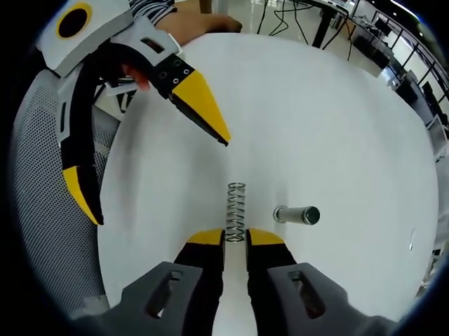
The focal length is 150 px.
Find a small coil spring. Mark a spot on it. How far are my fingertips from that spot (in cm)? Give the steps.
Where the fingertips would meet: at (234, 233), depth ≈ 12.5 cm
Small coil spring: at (236, 203), depth ≈ 12.9 cm
Ahead = object depth − fingertip depth = 12.9 − 12.5 = 0.4 cm
Right of the fingertips ≈ 0.1 cm
Down from the fingertips ≈ -2.8 cm
Distance = √(ahead² + right² + down²) = √(0.4² + 0.1² + (-2.8)²) = 2.8 cm
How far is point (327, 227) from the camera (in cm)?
12.1
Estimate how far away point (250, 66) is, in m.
0.197
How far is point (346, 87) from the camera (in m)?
0.190
